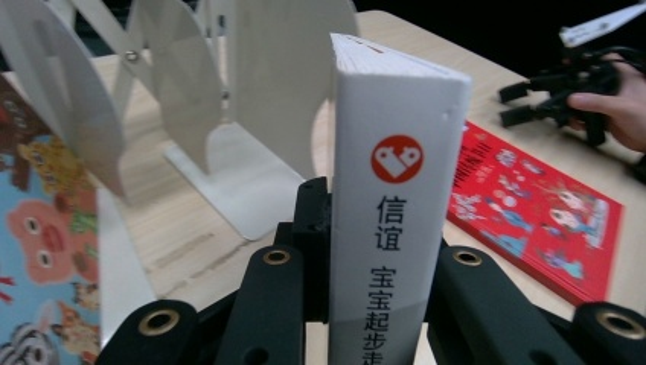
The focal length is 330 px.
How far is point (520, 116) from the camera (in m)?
0.445
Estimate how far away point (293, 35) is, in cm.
24.7
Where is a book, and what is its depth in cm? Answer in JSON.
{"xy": [399, 98], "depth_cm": 4.5}
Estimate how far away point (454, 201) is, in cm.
32.0
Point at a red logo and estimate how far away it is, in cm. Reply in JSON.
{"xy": [398, 155], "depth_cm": 4.8}
